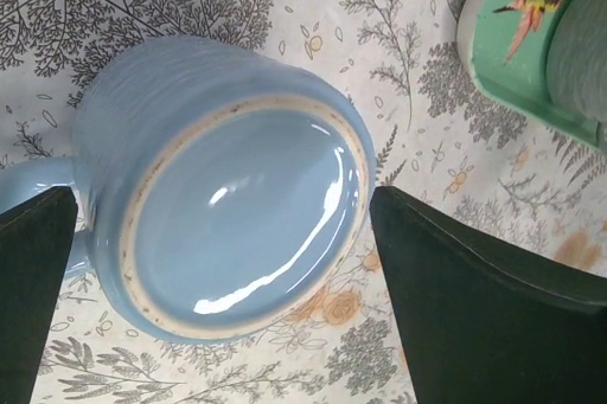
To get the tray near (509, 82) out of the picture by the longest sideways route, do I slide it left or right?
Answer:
left
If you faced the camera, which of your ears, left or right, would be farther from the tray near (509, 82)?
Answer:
right
